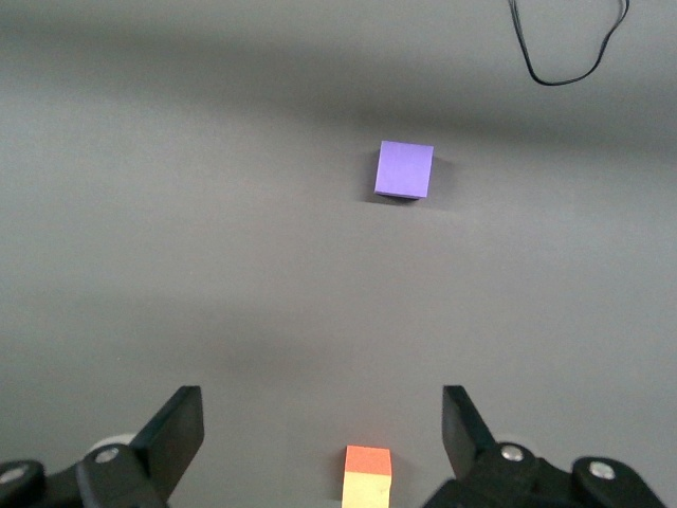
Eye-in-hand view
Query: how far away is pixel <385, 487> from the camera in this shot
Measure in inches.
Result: 20.4in.
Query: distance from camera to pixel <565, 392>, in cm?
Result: 55.2cm.
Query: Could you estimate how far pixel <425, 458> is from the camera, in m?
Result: 0.573m.
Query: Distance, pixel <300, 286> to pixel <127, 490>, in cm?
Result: 47.4cm.
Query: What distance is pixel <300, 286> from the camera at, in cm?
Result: 56.4cm.
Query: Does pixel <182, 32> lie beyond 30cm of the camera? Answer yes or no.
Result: Yes.
